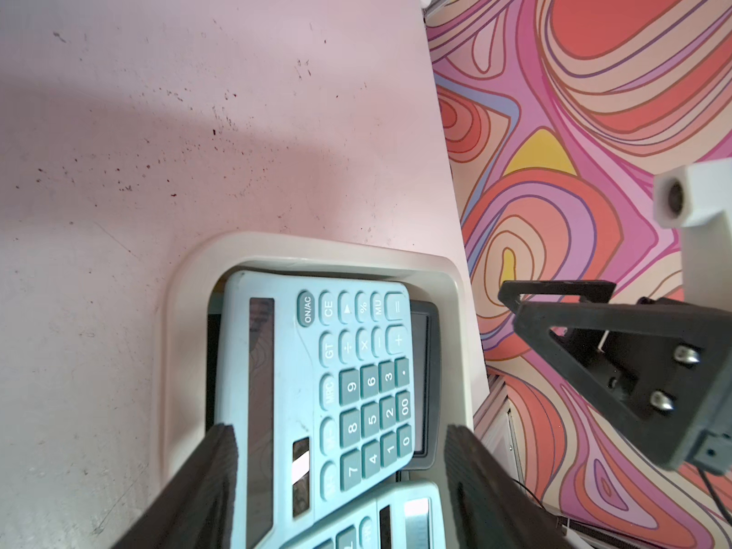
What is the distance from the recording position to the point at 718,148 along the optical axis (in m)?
0.404

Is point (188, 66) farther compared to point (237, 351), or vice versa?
point (188, 66)

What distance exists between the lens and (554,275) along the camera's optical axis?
0.561 m

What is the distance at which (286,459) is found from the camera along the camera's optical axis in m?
0.144

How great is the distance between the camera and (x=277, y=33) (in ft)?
1.035

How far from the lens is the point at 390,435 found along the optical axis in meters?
0.198

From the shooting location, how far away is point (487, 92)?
57.0 cm

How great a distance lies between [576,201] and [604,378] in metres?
0.444

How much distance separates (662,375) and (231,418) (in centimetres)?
19.6

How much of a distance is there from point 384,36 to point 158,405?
51.7 cm

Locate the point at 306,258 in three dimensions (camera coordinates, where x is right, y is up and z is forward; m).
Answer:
(-0.028, 0.007, 0.144)

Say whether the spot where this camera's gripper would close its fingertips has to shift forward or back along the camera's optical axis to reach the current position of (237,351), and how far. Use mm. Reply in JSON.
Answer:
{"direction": "forward", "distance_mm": 35}

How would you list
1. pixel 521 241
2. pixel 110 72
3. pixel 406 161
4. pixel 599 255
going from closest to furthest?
pixel 110 72
pixel 406 161
pixel 599 255
pixel 521 241

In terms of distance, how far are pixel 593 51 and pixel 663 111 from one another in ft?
0.423

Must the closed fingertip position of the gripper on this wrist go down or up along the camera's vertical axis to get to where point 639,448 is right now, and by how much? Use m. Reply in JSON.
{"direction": "down", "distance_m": 0.027}

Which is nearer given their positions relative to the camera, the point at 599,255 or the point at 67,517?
the point at 67,517

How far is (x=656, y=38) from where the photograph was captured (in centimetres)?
41.9

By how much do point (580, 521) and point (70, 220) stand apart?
0.899m

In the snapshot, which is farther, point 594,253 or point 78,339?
point 594,253

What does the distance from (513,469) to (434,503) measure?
1.891 feet

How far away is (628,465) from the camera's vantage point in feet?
1.811

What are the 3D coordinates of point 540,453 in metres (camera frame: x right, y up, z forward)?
(0.360, -0.348, 0.652)

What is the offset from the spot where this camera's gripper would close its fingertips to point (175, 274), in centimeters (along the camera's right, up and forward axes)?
(-6.7, 4.9, 1.4)

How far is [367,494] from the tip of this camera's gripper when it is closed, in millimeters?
124

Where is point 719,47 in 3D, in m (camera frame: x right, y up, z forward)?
(0.436, 0.263, 0.386)

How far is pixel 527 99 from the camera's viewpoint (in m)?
0.531

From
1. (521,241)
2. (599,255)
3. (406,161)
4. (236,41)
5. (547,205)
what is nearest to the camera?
(236,41)
